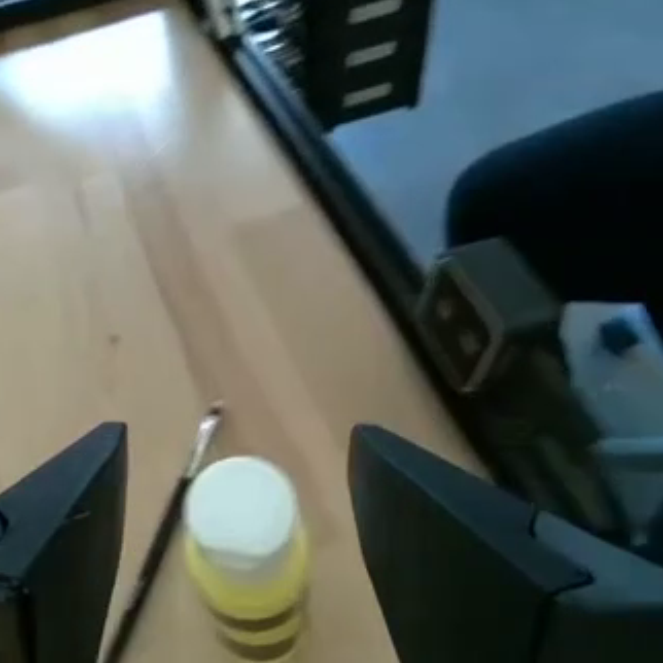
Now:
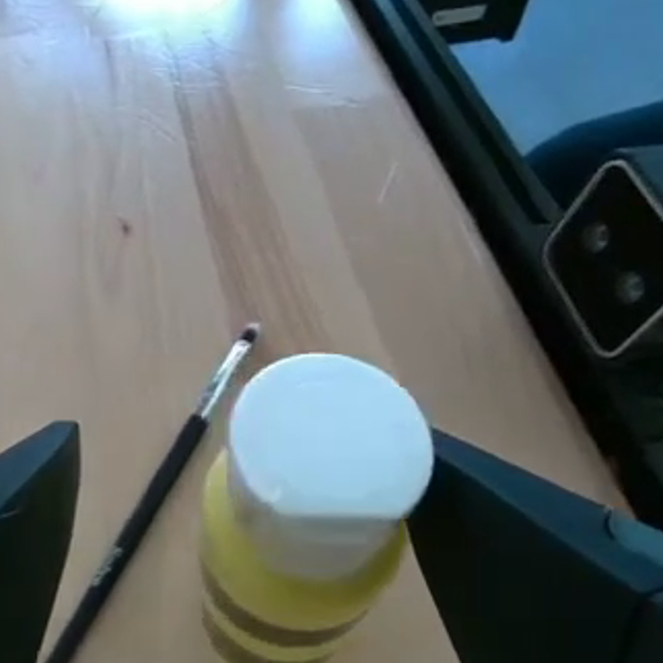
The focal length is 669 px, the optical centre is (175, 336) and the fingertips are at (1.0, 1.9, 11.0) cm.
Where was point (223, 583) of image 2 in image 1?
[209, 599]
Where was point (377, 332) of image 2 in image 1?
[308, 392]
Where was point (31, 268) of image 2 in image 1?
[45, 381]
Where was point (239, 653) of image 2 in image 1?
[236, 645]
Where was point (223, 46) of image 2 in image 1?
[169, 179]
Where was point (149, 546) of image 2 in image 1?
[161, 579]
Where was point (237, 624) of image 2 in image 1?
[228, 625]
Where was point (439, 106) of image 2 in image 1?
[340, 208]
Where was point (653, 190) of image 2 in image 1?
[471, 276]
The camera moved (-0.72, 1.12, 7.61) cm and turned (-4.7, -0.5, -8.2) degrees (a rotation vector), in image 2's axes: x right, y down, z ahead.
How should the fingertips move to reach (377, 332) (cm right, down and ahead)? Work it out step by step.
Same point in image 1: (308, 392)
Lens distortion: small
Without the rotation = (308, 392) rotated by (4.7, 0.5, 8.2) degrees = (308, 356)
Parallax in x = 308 - 377 = -69 px
Pixels from centre = 308 - 175 = 133 px
Depth = (focal length * move right - pixels from centre * move ahead) / parallax = (669 * (-0.72) - 133 * 7.61) / (-69) = (-481.68 - 1012.13) / (-69) = -1493.81 / (-69) = 21.6 cm
Right of the camera = (x - centre x) * depth / focal length = (377 - 175) * 21.6 / 669 = 6.5 cm
Down from the camera = (y - centre y) * depth / focal length = (332 - 336) * 21.6 / 669 = -0.1 cm
From the fingertips = (right, down, depth) - fingertips = (6.5, -0.1, 21.6) - (1.0, 1.9, 11.0) = (5.5, -2.0, 10.6) cm
Would the fingertips close on that exact spot? no
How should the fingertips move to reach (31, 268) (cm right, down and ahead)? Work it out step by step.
Same point in image 1: (45, 381)
Lens distortion: small
Without the rotation = (45, 381) rotated by (4.7, 0.5, 8.2) degrees = (50, 308)
Parallax in y = 308 - 268 = 40 px
Pixels from centre = 308 - 336 = -28 px
Depth = (focal length * move down - pixels from centre * move ahead) / parallax = (669 * 1.12 - (-28) * 7.61) / 40 = (749.28 - (-213.08)) / 40 = 962.36 / 40 = 24.1 cm
Right of the camera = (x - centre x) * depth / focal length = (31 - 175) * 24.1 / 669 = -5.2 cm
Down from the camera = (y - centre y) * depth / focal length = (268 - 336) * 24.1 / 669 = -2.4 cm
From the fingertips = (right, down, depth) - fingertips = (-5.2, -2.4, 24.1) - (1.0, 1.9, 11.0) = (-6.2, -4.3, 13.1) cm
Would the fingertips close on that exact spot? no
